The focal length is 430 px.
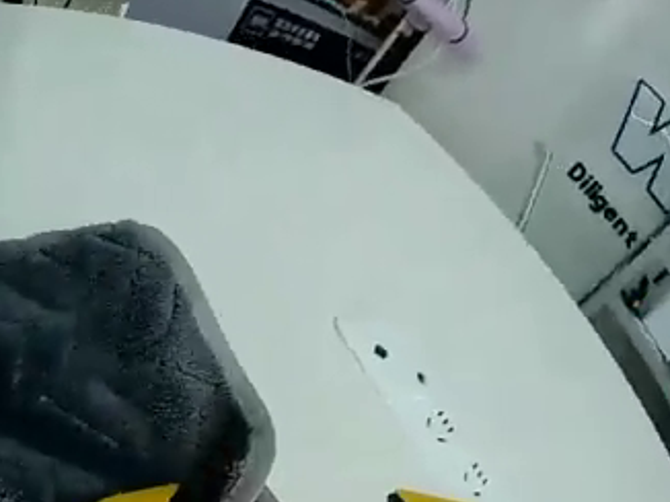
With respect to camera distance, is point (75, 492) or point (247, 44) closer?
point (75, 492)

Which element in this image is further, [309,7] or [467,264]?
[309,7]

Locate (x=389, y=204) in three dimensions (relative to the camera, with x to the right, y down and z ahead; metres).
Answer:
(0.058, -0.049, 0.455)

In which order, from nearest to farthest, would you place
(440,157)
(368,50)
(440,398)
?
(440,398) < (440,157) < (368,50)

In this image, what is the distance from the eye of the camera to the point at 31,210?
7.10 inches

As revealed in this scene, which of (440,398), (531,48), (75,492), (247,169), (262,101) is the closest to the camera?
(75,492)

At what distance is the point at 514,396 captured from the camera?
0.339 meters

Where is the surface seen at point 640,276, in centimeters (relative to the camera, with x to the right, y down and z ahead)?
(145.9, 8.4, 169.5)

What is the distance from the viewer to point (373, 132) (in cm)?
62.0

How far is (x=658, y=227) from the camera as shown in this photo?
177.9 cm

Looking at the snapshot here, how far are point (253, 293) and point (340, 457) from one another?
101 mm

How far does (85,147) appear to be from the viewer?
238mm

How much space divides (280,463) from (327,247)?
17.6 cm

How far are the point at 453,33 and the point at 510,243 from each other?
165.0 centimetres

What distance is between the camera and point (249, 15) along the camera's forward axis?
5.696ft

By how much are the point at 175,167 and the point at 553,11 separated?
2351 millimetres

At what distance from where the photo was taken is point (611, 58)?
1784 millimetres

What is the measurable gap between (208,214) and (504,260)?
18.02 inches

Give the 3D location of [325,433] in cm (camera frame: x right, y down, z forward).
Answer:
(-0.3, 8.9, 20.0)

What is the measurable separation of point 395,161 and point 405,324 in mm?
324

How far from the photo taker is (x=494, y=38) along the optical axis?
79.63 inches

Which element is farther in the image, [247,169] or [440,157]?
[440,157]

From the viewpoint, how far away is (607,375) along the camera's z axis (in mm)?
574
